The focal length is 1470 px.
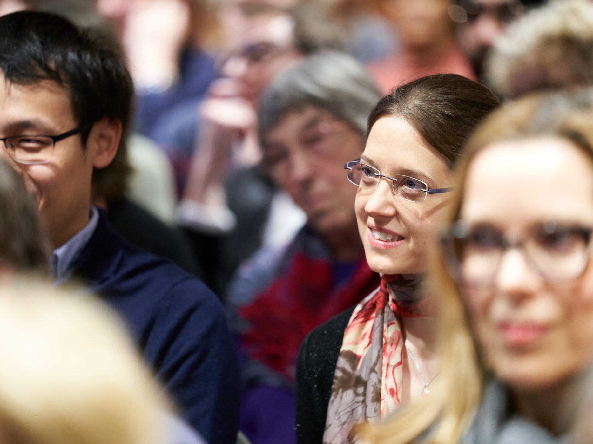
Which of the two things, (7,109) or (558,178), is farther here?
(7,109)

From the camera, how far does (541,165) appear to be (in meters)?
2.16

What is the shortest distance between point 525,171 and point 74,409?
0.77 m

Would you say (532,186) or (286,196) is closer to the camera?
(532,186)

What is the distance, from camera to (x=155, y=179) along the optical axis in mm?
6670

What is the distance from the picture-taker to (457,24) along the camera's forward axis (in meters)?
7.21

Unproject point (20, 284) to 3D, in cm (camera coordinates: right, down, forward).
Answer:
(-43, 10, 231)

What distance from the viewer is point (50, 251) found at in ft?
9.35

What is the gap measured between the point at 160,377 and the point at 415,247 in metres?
0.89

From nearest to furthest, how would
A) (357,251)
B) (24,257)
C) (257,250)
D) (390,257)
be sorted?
(24,257), (390,257), (357,251), (257,250)

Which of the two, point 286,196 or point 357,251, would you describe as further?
point 286,196

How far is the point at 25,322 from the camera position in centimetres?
197

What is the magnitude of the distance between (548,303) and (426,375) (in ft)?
3.96

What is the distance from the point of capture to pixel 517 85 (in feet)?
19.6

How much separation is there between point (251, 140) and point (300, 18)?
1.04 meters

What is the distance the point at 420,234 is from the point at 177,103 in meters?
5.68

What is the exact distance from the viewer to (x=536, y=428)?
222cm

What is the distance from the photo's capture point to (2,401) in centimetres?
178

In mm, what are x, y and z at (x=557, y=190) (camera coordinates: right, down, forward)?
(378, -46, 2128)

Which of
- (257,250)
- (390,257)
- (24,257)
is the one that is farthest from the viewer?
(257,250)

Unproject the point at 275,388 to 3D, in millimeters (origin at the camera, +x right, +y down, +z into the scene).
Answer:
(-73, 574, 5058)

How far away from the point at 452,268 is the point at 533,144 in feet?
0.80

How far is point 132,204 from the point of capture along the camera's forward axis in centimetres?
545
